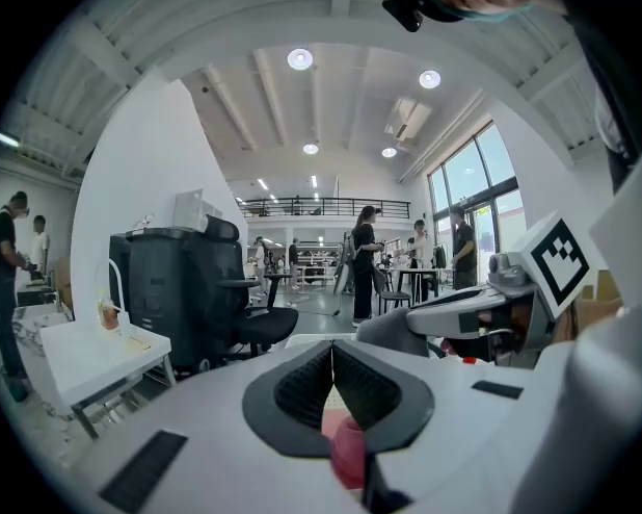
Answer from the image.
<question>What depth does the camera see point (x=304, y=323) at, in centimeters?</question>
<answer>around 211 cm</answer>
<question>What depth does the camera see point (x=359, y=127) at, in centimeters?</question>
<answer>around 468 cm</answer>
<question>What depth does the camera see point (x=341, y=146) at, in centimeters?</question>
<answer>around 587 cm</answer>
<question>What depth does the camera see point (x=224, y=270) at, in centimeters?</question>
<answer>around 105 cm</answer>
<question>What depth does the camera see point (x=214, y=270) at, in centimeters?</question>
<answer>around 95 cm</answer>
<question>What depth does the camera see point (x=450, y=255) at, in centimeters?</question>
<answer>around 420 cm</answer>
